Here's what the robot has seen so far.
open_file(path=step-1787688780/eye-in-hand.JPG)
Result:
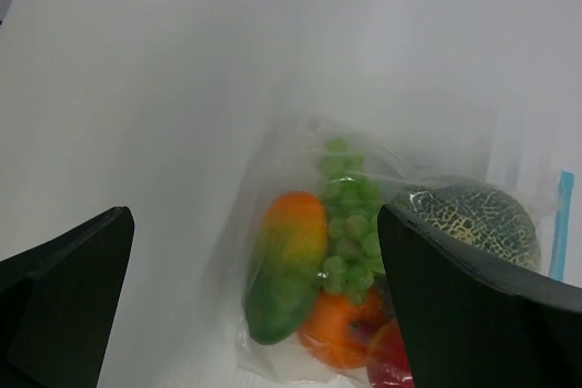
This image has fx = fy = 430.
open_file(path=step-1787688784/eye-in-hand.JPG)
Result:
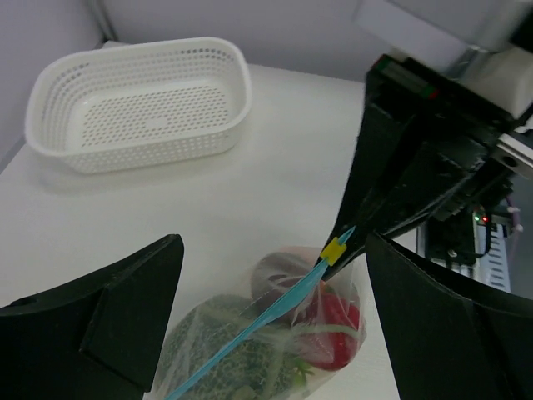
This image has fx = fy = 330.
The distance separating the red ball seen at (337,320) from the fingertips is 6 inches.
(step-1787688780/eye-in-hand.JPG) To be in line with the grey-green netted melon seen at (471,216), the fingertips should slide 6 inches to the right.
